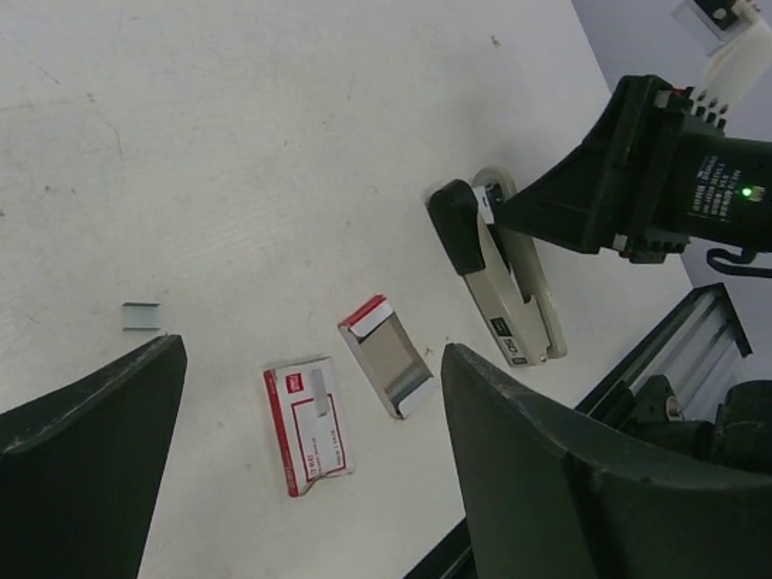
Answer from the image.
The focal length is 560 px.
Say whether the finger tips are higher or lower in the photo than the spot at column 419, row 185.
lower

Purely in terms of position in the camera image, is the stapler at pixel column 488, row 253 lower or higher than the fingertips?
higher

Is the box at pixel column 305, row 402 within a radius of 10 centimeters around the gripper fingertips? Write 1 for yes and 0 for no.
0

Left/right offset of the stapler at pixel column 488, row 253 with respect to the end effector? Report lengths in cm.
11.5 centimeters right

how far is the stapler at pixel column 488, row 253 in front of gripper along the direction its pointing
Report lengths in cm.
18.9 centimeters

